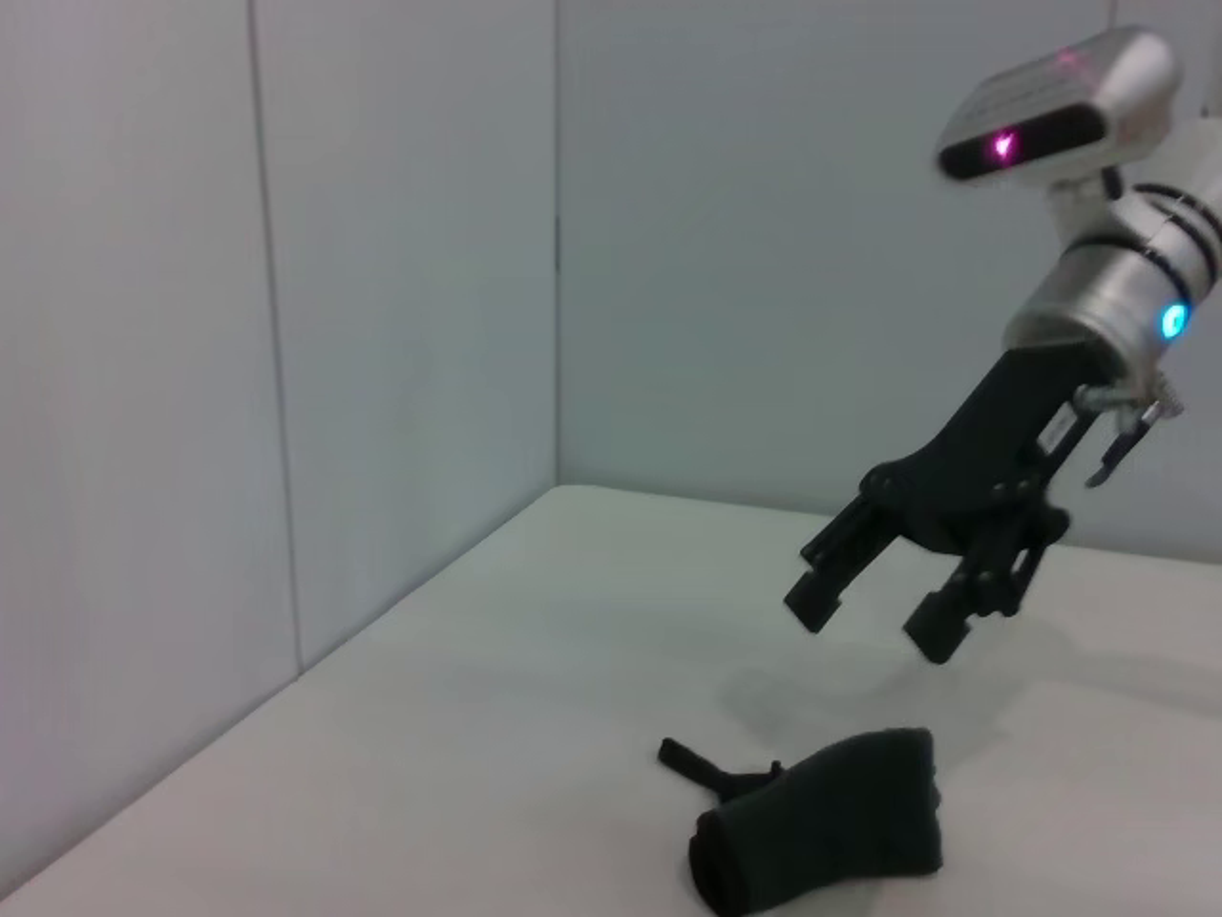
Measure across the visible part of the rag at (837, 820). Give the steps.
Actual size: about 10.6 cm
Endpoints: (695, 828), (935, 816)
Size in pixels = sqrt((935 - 695)^2 + (828 - 816)^2) = 240 px
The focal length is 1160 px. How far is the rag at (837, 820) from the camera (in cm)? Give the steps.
Distance from the camera = focal length * actual size / size in pixels = 1160 * 10.6 / 240 = 51.2 cm
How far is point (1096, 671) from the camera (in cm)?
69.3
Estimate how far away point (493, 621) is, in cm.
74.0
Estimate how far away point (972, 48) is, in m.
0.813
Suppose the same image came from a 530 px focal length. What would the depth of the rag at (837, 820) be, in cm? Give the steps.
Distance from the camera = focal length * actual size / size in pixels = 530 * 10.6 / 240 = 23.4 cm
